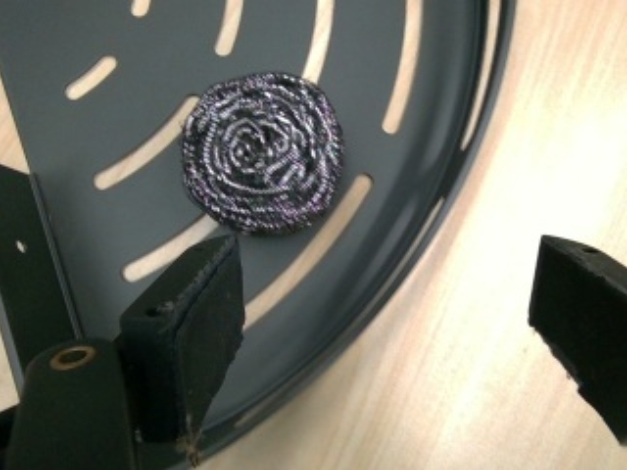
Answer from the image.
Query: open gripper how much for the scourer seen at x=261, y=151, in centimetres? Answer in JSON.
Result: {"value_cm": 5.4}
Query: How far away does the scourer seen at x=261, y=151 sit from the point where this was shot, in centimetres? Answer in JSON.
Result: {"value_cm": 14.3}
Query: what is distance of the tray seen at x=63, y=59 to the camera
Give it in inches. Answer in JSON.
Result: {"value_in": 7.2}
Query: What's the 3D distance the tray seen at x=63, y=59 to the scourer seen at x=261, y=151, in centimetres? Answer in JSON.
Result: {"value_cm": 11.3}
